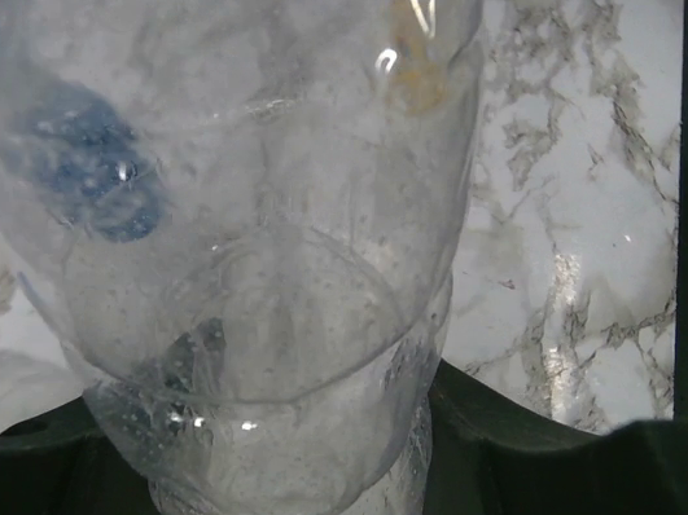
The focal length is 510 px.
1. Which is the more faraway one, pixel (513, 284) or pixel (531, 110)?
pixel (531, 110)
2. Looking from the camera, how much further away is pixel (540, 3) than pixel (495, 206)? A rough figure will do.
93 mm
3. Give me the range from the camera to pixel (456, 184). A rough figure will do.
407 mm
